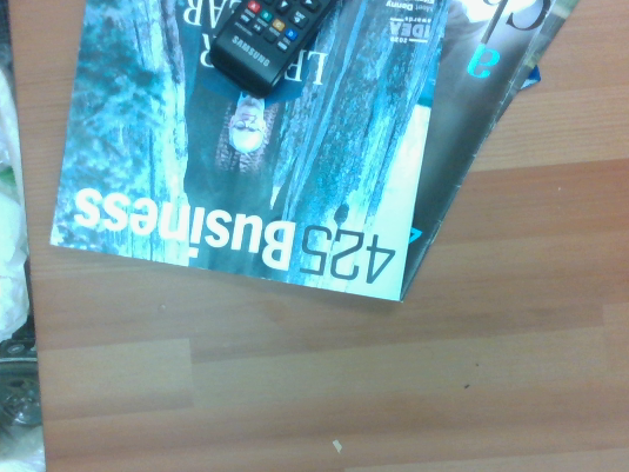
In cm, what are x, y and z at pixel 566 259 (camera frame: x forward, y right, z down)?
(43.5, 15.1, 1.4)

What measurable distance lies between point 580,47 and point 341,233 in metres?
0.182

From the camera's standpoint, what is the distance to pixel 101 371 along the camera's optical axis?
1.399 feet

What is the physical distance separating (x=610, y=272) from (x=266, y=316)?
0.208 metres

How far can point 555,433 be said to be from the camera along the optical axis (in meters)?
0.432

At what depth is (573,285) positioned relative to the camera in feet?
1.427

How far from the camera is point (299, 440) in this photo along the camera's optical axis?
16.81 inches

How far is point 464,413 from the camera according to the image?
430mm

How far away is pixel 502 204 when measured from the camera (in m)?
0.435

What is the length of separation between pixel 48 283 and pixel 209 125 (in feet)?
0.447

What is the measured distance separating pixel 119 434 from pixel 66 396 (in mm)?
40

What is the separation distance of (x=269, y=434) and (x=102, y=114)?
0.217 metres

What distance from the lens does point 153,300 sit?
1.406ft

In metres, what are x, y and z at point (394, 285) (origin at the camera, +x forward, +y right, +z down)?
(0.427, 0.048, 0.030)

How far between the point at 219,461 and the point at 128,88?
23.1 cm

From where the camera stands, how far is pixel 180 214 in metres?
0.427

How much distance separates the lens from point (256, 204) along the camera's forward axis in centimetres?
42.8

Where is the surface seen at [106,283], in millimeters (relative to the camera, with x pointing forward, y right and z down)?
(428, -126, 29)
